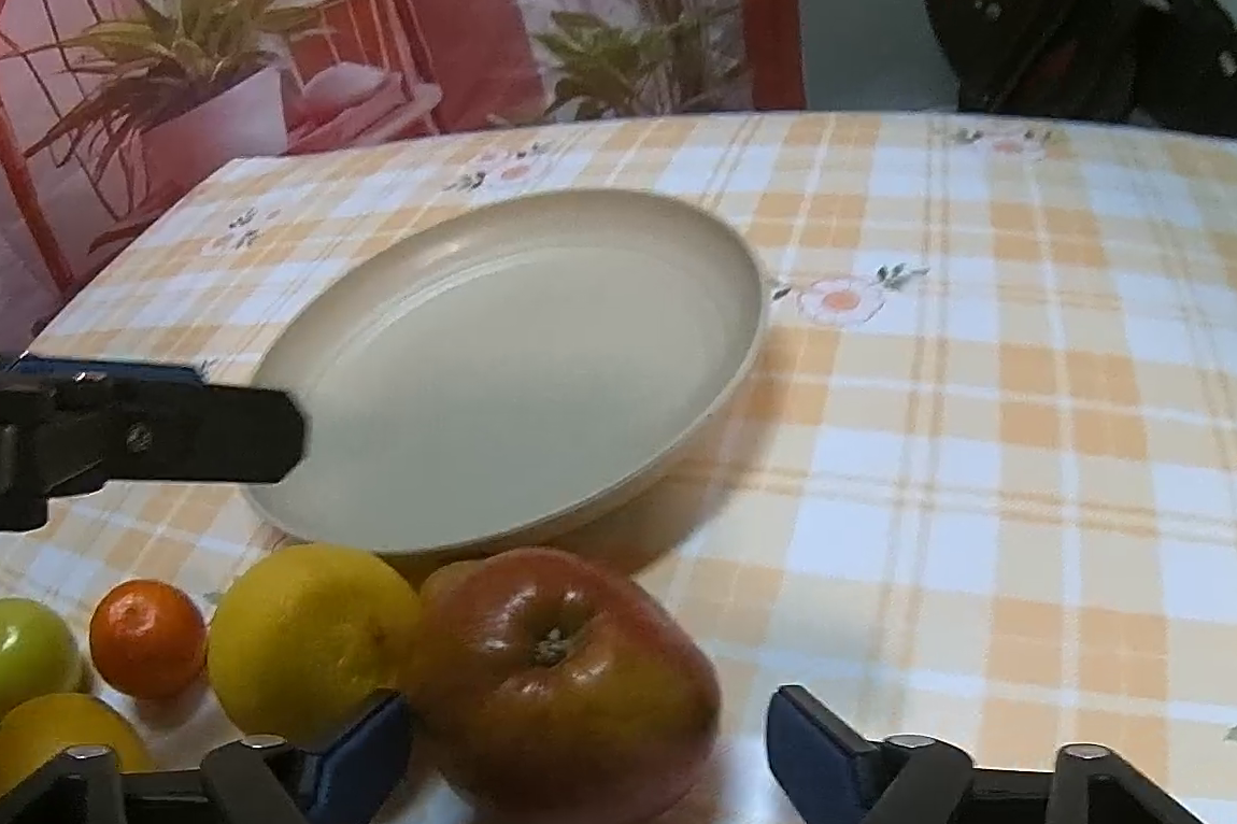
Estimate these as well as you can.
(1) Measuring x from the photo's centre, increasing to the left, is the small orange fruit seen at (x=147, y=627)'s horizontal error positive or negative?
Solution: positive
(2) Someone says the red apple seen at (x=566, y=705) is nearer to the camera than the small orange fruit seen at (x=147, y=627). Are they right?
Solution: yes
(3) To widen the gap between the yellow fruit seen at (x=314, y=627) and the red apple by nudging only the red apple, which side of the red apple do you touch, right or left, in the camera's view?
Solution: left
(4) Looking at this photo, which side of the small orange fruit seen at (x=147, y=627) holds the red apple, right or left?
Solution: right
